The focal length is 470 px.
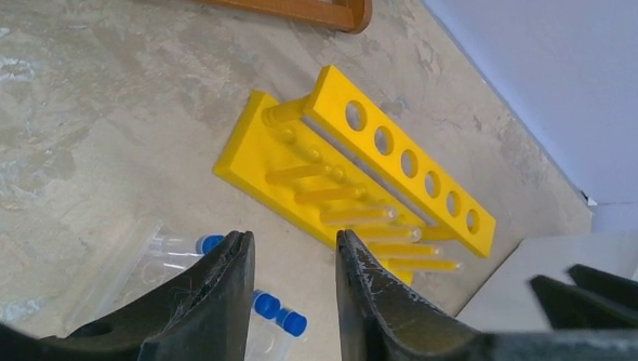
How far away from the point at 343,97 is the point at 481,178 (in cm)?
35.2

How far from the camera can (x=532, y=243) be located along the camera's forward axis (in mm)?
633

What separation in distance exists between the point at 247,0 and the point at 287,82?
7.8 cm

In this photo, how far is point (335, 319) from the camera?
41.1cm

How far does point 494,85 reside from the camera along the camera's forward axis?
0.654m

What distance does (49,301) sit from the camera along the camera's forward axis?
0.267m

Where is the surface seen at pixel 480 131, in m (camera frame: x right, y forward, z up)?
(0.214, 0.615, 0.066)

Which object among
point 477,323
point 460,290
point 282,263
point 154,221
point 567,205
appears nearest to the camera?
point 154,221

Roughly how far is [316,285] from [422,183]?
126 mm

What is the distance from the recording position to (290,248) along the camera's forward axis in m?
0.386

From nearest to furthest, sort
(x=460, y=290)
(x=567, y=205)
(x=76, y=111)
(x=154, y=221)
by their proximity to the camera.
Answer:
(x=76, y=111) < (x=154, y=221) < (x=460, y=290) < (x=567, y=205)

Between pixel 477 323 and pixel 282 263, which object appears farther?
pixel 477 323

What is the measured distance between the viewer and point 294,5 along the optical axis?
38.3cm

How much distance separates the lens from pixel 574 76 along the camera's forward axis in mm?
618

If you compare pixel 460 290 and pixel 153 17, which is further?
pixel 460 290

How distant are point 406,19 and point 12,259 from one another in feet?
1.461

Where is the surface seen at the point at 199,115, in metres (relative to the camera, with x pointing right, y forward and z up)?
(-0.088, 0.342, 0.048)

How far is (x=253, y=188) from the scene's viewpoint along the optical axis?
35.5 cm

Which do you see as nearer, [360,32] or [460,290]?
[360,32]

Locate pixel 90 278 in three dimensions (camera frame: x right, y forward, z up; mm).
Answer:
(-139, 283, -59)

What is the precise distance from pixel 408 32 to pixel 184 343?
0.514 metres

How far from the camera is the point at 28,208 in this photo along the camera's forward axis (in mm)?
264

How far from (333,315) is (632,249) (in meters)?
0.349
